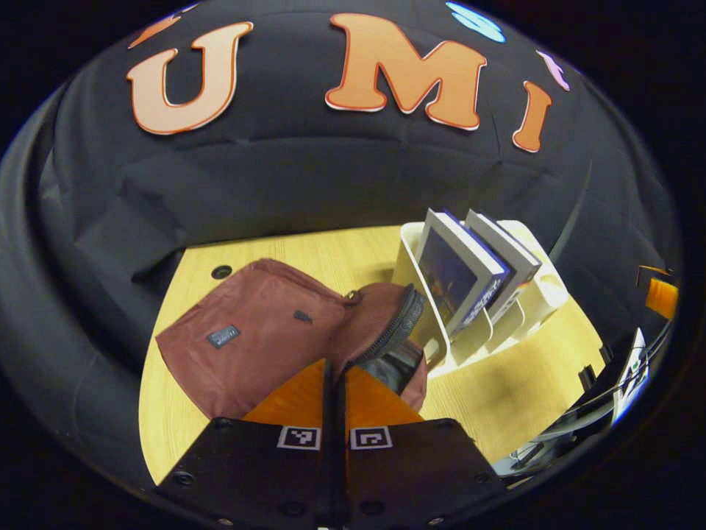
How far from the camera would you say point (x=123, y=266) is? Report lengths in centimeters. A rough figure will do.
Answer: 39 cm or so.
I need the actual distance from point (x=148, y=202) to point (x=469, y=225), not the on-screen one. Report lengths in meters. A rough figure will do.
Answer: The distance is about 0.70 m.
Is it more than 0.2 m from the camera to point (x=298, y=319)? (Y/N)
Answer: Y
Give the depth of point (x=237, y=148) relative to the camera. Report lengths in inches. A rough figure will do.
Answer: About 15 in.
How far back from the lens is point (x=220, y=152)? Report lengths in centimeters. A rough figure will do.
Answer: About 37 cm.
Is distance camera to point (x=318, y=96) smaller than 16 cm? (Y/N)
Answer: N
